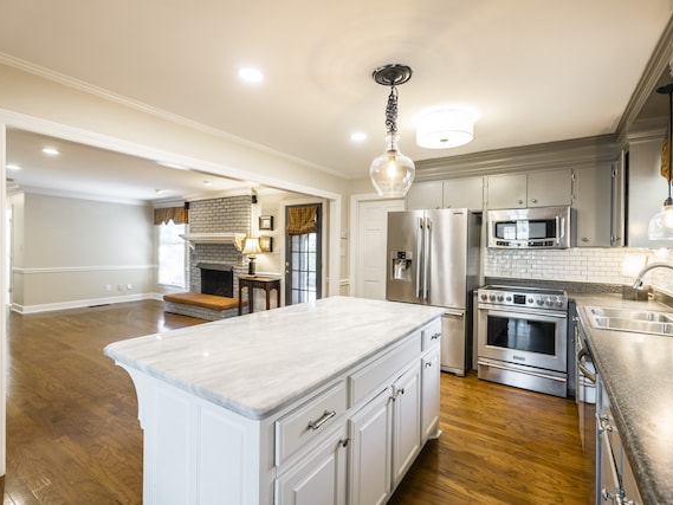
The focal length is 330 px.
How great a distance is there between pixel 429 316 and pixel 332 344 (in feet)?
2.85

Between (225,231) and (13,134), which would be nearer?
(13,134)

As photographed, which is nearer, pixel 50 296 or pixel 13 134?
pixel 13 134

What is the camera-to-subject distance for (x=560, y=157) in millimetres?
3286

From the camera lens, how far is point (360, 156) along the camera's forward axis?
3.94 m

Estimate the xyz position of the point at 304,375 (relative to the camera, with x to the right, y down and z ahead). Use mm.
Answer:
(-112, 439, 1180)

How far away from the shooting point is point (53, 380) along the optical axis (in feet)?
11.2

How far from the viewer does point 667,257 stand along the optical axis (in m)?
2.76

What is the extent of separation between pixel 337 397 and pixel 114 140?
8.03 feet

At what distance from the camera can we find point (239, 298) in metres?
6.03

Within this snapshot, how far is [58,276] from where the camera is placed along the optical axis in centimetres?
691

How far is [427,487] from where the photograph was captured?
1.92 meters

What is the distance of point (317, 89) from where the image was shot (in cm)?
228

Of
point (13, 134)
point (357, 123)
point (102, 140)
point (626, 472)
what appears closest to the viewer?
point (626, 472)

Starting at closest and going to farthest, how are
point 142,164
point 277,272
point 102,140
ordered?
point 102,140, point 142,164, point 277,272

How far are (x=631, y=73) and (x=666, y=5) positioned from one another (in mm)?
673

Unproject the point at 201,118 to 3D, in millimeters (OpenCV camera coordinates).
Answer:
(-1159, -1154, 2876)

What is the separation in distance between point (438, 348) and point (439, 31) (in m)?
1.93

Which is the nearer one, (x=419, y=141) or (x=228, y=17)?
(x=228, y=17)

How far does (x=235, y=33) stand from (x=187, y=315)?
5.80 metres

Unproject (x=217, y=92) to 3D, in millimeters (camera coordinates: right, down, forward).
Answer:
(-851, -1144, 2382)

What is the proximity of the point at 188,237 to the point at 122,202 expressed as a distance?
2.21 m

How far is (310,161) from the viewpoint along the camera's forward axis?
13.8 ft
